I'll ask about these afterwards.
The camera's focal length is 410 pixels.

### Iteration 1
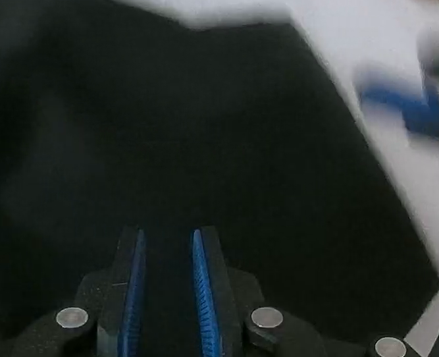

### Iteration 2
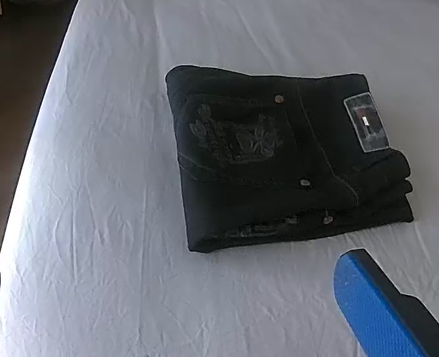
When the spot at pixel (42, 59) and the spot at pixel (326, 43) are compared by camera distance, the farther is the spot at pixel (42, 59).
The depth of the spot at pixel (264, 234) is 14 inches.
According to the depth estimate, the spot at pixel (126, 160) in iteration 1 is 8 inches from the camera.
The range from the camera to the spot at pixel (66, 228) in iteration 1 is 7 inches.
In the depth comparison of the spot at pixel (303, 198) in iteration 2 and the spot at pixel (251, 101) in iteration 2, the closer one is the spot at pixel (303, 198) in iteration 2.
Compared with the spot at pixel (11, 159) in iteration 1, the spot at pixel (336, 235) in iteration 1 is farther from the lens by 4 inches.
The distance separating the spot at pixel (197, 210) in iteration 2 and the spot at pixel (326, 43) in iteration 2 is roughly 18 inches.
